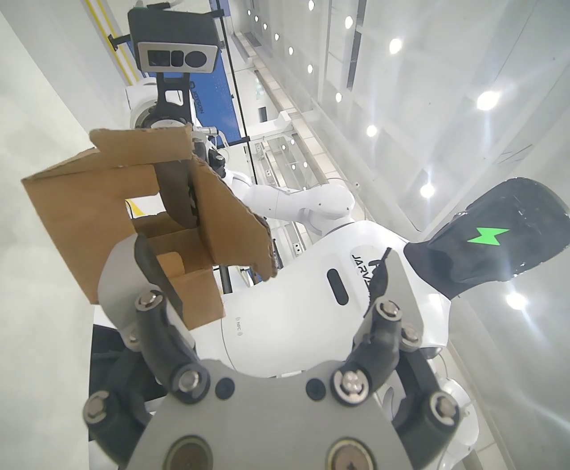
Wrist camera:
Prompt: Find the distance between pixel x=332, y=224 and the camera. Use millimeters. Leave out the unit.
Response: 548

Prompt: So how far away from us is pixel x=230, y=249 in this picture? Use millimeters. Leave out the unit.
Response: 130

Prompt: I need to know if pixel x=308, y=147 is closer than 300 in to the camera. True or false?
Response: true

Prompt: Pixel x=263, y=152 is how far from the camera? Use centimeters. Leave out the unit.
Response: 624.9

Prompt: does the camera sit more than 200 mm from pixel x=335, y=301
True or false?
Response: true

